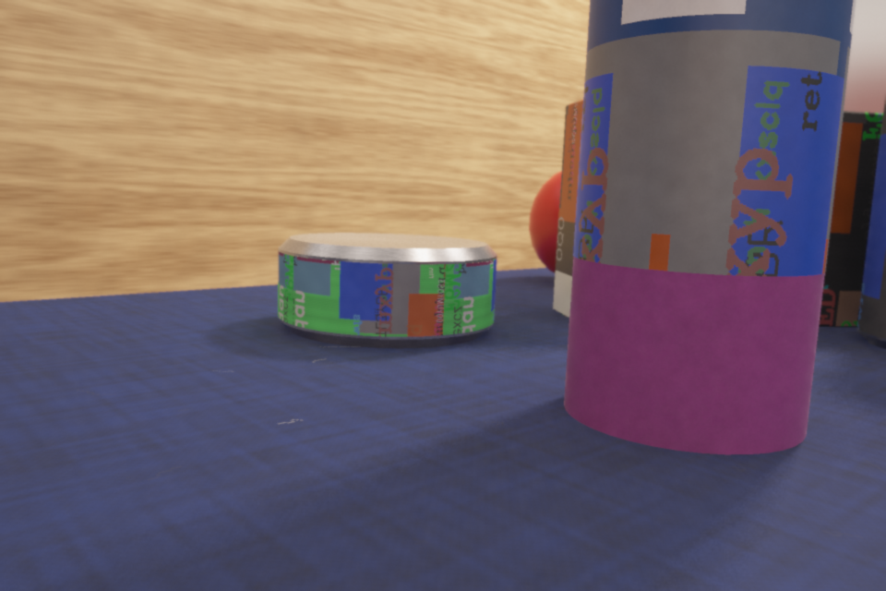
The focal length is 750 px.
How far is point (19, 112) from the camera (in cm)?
60.2
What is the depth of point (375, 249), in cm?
25.5
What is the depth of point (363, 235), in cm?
31.0
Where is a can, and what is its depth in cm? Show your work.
Pixel: (386, 289)
Edges: (278, 287), (494, 294)
Span in pixels = sqrt((494 - 278)^2 + (294 - 287)^2) = 216 px
Physical span ≈ 8.0 cm
Distance from the camera = focal length * physical span / span in pixels = 750 * 8.0 / 216 = 27.8 cm
